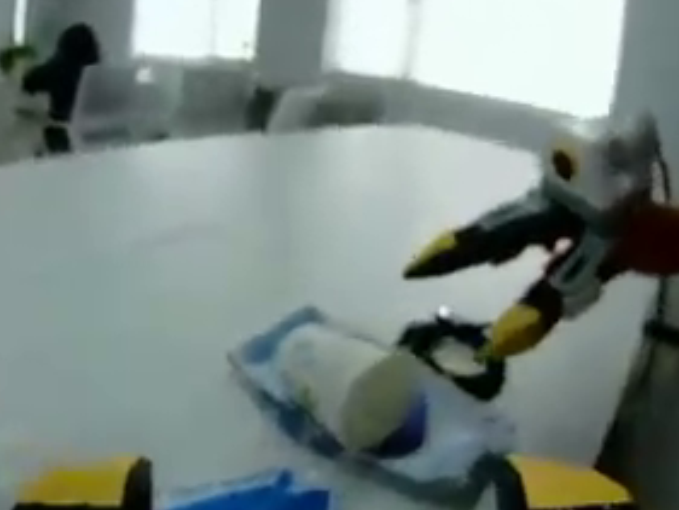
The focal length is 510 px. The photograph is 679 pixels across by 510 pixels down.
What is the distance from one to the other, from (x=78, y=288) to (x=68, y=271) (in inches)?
2.02

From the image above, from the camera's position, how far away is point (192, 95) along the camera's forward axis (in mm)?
2576

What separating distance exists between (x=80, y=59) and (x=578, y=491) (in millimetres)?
3001

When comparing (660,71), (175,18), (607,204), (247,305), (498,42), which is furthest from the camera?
(175,18)

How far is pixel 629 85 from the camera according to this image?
79.15 inches

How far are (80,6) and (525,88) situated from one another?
4848mm

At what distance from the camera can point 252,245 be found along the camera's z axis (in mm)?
682

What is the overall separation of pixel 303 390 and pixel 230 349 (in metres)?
0.146

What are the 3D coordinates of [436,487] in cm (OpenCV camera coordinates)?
(6.1, 14.4, 29.3)

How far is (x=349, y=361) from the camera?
0.997 ft

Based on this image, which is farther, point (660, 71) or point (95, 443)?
point (660, 71)

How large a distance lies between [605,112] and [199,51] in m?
2.990

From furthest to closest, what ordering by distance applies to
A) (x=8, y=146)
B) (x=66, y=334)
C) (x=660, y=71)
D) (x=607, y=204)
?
(x=8, y=146) → (x=660, y=71) → (x=66, y=334) → (x=607, y=204)

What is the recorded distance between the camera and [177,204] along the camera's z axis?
31.93 inches

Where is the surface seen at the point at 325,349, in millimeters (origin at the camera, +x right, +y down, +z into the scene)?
(-9, 60, 324)

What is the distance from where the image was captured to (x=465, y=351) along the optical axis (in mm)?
482

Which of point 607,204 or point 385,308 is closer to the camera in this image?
point 607,204

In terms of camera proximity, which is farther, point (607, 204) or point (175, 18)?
point (175, 18)

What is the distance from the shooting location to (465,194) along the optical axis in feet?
3.623

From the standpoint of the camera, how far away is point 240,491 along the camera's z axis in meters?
0.272

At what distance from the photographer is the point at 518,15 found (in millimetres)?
2299

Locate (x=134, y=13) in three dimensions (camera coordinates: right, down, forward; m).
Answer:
(-1.908, -2.261, 4.141)

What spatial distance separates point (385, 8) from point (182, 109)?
130.2 cm
